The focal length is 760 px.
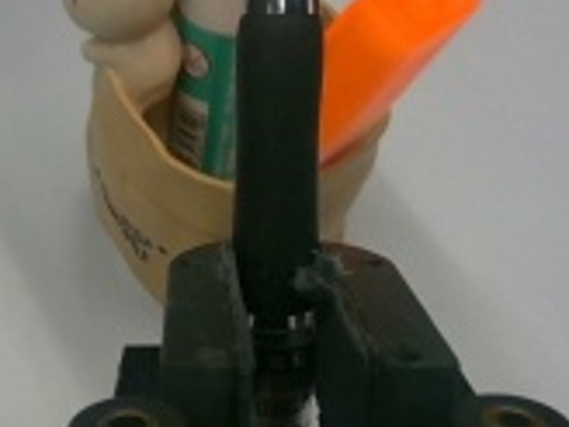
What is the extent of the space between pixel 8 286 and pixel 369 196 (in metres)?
0.125

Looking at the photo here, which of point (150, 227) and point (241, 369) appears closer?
point (241, 369)

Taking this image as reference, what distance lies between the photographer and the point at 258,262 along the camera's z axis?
0.086 metres

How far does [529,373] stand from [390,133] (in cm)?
10.0

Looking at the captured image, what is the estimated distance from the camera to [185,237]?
7.36 inches

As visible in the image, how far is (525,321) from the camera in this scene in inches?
9.77

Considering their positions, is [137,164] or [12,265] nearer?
[137,164]

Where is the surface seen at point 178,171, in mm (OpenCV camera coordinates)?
(-24, -9, 169)

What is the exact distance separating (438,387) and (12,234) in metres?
0.197

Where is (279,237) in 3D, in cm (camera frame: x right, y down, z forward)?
(-0.1, 0.3, 8.5)

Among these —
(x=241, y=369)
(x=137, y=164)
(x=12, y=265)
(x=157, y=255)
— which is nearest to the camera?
(x=241, y=369)

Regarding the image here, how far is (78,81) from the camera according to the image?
281 millimetres

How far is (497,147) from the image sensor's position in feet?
0.953

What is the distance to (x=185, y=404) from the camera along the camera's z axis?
2.75 inches

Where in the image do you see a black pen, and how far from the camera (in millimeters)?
(275, 109), 84 millimeters

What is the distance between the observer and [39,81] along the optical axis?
0.279m

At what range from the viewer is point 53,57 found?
0.287 metres

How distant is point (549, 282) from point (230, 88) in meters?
0.130
